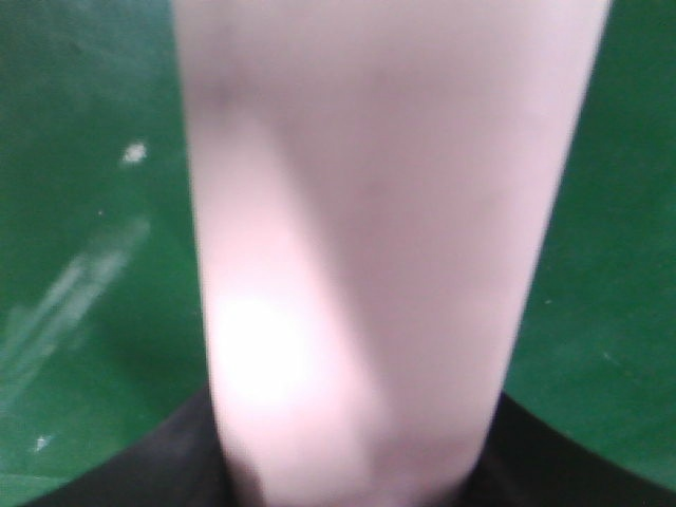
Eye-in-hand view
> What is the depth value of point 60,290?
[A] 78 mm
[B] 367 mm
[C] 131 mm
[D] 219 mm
[C] 131 mm
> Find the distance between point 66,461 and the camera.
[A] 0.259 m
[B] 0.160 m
[B] 0.160 m
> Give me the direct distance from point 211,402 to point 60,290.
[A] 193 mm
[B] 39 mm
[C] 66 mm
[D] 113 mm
[C] 66 mm
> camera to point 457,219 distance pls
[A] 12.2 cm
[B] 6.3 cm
[B] 6.3 cm
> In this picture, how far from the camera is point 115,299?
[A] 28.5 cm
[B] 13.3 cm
[B] 13.3 cm
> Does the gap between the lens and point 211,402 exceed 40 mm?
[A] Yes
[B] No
[A] Yes
